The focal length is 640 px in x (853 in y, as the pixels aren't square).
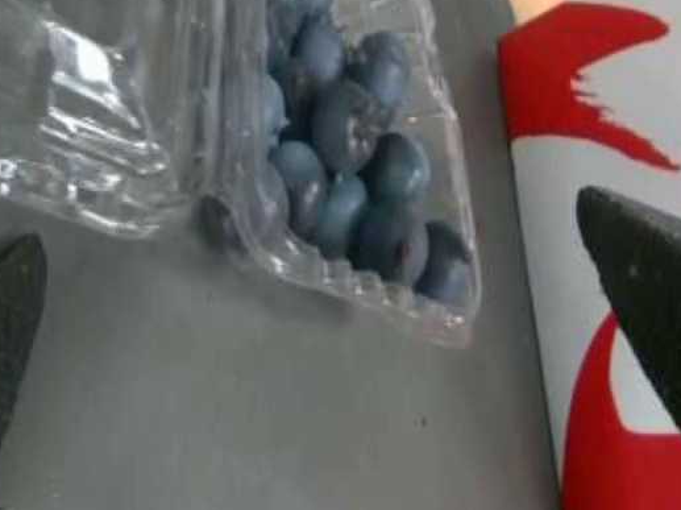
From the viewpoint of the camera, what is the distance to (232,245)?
0.17 meters

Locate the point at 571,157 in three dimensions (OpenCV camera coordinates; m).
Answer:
(0.128, -0.042, 0.377)

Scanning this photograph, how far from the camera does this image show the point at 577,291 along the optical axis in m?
0.35

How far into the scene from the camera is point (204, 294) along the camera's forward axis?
15.3 centimetres

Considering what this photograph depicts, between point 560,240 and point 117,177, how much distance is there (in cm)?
28.9

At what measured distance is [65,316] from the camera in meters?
0.12

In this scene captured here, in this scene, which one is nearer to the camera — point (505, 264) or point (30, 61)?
point (30, 61)

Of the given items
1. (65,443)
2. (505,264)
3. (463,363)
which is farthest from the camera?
(505,264)

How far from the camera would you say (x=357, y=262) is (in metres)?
0.18

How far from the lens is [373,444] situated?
0.20 m

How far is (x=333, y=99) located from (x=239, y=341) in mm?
55

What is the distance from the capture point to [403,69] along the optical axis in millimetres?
192

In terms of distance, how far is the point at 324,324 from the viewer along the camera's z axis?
194 millimetres

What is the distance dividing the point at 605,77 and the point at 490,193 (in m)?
0.09

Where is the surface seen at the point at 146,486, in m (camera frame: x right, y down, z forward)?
(-0.039, 0.035, 0.127)

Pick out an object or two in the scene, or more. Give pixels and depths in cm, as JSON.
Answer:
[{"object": "container", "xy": [341, 116], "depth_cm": 17.1}]

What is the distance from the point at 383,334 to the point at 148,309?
103 mm

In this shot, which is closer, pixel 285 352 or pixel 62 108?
pixel 62 108
